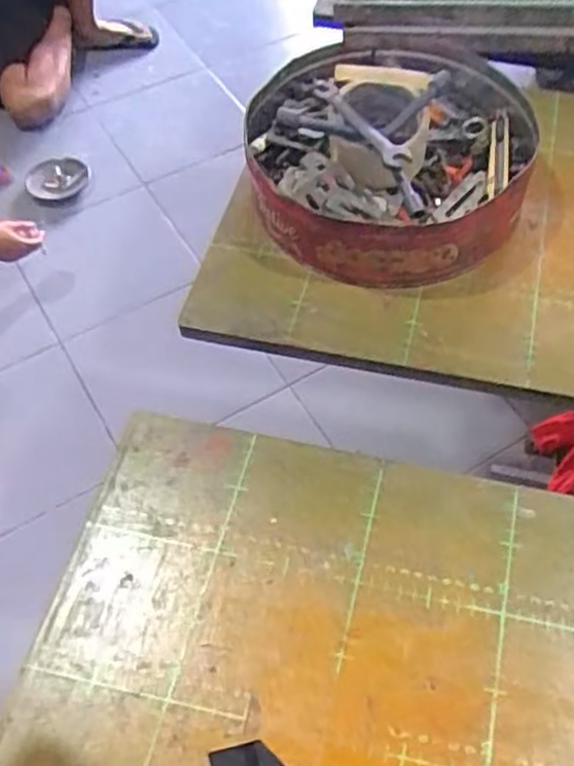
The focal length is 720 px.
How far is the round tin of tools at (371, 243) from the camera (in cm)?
69.8
